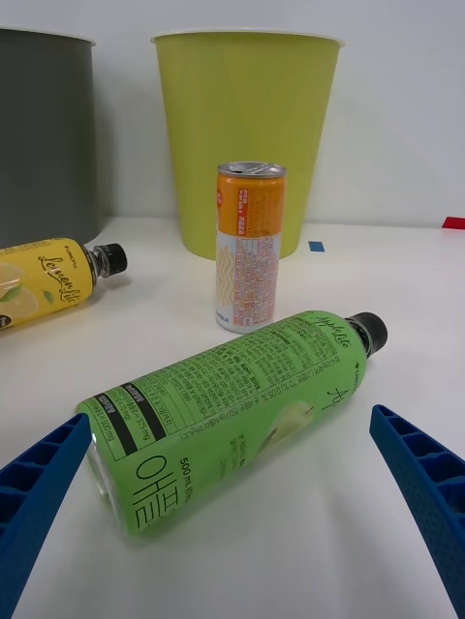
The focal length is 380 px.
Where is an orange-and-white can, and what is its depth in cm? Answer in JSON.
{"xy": [249, 205], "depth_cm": 26.9}
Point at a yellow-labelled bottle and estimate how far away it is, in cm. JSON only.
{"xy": [31, 280], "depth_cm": 30.9}
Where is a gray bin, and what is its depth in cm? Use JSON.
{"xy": [47, 132], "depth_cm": 40.6}
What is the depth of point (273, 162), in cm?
39.7
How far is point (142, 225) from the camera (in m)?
0.574
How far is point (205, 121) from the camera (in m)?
0.375
